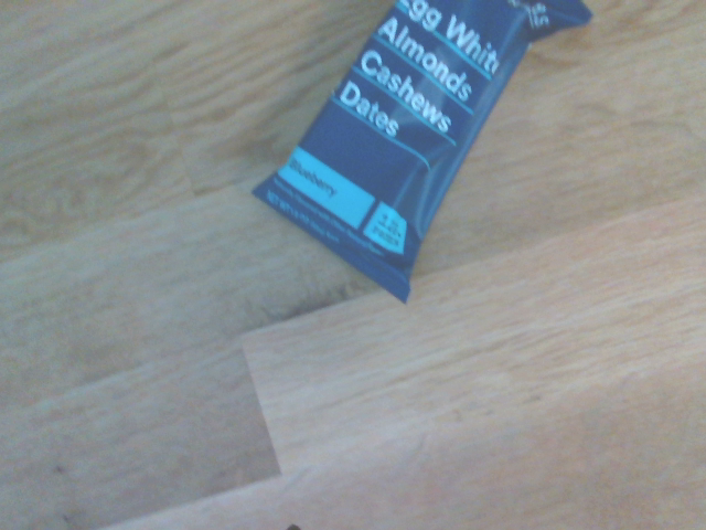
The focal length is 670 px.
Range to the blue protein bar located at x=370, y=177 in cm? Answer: approx. 21.1cm
